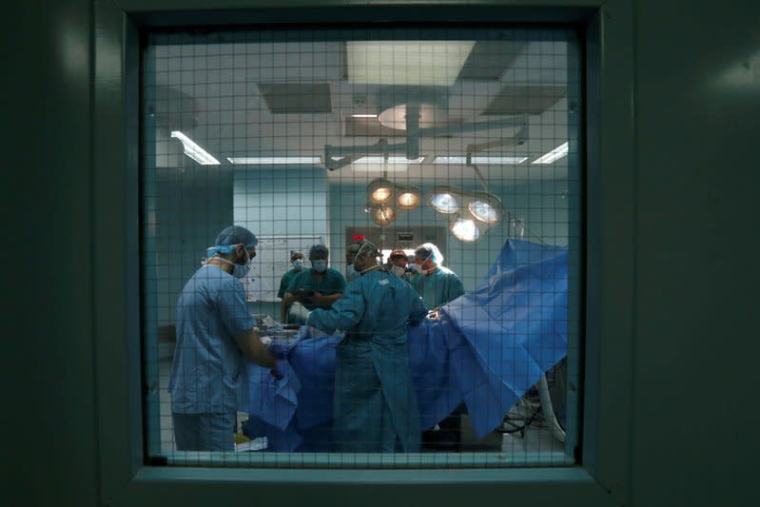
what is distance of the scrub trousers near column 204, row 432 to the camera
It's 223.3cm away.
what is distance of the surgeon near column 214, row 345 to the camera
It's 249.0cm away.
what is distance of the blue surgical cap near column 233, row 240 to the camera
It's 285.6cm away.
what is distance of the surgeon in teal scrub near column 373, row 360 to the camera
It's 278.1cm away.
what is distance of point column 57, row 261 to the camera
It's 140.4cm away.
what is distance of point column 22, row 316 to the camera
It's 137.7cm away.
